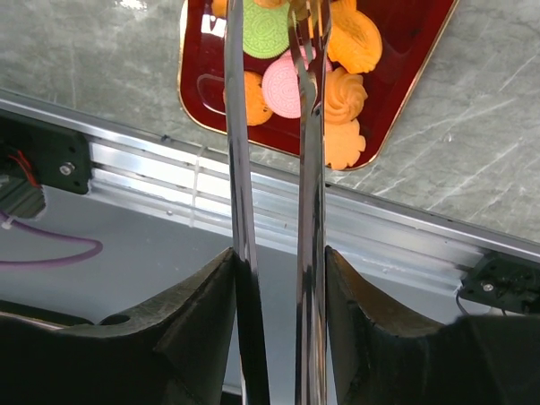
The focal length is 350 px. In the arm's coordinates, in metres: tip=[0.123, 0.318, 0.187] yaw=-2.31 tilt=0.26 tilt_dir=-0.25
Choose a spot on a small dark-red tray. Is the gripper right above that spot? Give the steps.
Small dark-red tray: pixel (410, 24)
Where the gripper would land: (280, 256)
Error right in the image ≈ 0.063 m
Error up in the image ≈ 0.063 m
Image right, in the arm's axes = (cos(yaw), sin(yaw)) = (cos(-2.31), sin(-2.31)) = (-0.674, -0.739)
Image up, in the arm's axes = (-sin(yaw), cos(yaw)) = (0.739, -0.674)
Move = error right × image right + error up × image up = 0.063 × (-0.674, -0.739) + 0.063 × (0.739, -0.674) = (0.004, -0.089) m
New position = tip + move = (0.123, 0.318) + (0.004, -0.089) = (0.127, 0.229) m
Distance to move = √(0.004² + (-0.089)²) = 0.089 m
Lined up (within 0.02 m)? 0.089 ≥ 0.02, so no
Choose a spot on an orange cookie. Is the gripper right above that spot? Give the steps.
Orange cookie: pixel (345, 143)
Where the gripper would land: (280, 256)
Error right in the image ≈ 0.026 m
Error up in the image ≈ -0.021 m, ignoring height (the point only appears above the landing spot because of the viewpoint)
Image right, in the arm's axes = (cos(yaw), sin(yaw)) = (cos(-2.31), sin(-2.31)) = (-0.674, -0.739)
Image up, in the arm's axes = (-sin(yaw), cos(yaw)) = (0.739, -0.674)
Move = error right × image right + error up × image up = 0.026 × (-0.674, -0.739) + (-0.021) × (0.739, -0.674) = (-0.033, -0.005) m
New position = tip + move = (0.123, 0.318) + (-0.033, -0.005) = (0.090, 0.313) m
Distance to move = √((-0.033)² + (-0.005)²) = 0.033 m
Lined up (within 0.02 m)? 0.033 ≥ 0.02, so no
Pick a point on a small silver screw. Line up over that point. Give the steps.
Small silver screw: pixel (66, 169)
Where the gripper would land: (280, 256)
Error right in the image ≈ -0.241 m
Error up in the image ≈ -0.064 m, ignoring height (the point only appears above the landing spot because of the viewpoint)
Image right, in the arm's axes = (cos(yaw), sin(yaw)) = (cos(-2.31), sin(-2.31)) = (-0.674, -0.739)
Image up, in the arm's axes = (-sin(yaw), cos(yaw)) = (0.739, -0.674)
Move = error right × image right + error up × image up = -0.241 × (-0.674, -0.739) + (-0.064) × (0.739, -0.674) = (0.115, 0.221) m
New position = tip + move = (0.123, 0.318) + (0.115, 0.221) = (0.238, 0.539) m
Distance to move = √(0.115² + 0.221²) = 0.249 m
Already lined up (within 0.02 m)? 0.249 ≥ 0.02, so no
